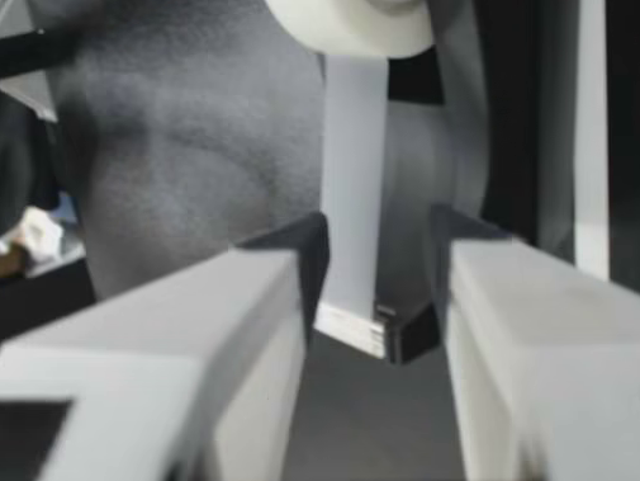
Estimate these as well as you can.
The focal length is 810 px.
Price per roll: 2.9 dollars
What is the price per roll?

The price per roll is 2.9 dollars.

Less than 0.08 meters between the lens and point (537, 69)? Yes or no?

No.

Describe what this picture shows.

Two white gripper fingers with dark tips reach toward a pale strip of tape hanging from a roll, with grey and black surfaces around it.

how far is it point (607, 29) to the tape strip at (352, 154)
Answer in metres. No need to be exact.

About 0.06 meters.

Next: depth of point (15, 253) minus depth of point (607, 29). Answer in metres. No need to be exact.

About 2.21 meters.

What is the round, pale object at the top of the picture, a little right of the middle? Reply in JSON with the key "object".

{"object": "roll of tape"}

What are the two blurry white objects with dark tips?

Gripper fingers

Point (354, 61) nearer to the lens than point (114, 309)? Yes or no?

No.

